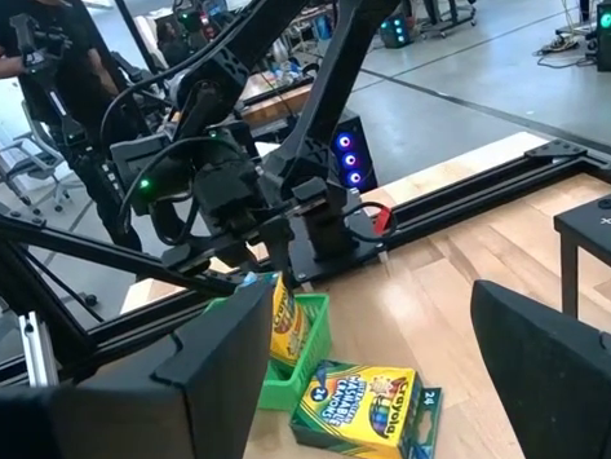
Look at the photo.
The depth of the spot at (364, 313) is 47.2cm.
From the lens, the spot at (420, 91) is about 381.0cm away.
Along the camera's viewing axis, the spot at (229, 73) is 43.8cm out.
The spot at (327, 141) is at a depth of 51.1cm.
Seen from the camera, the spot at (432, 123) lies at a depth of 307.6cm.
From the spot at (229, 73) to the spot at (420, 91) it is 373.4cm.
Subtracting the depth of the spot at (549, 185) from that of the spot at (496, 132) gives 206.1cm.
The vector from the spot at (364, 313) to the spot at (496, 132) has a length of 253.9cm.
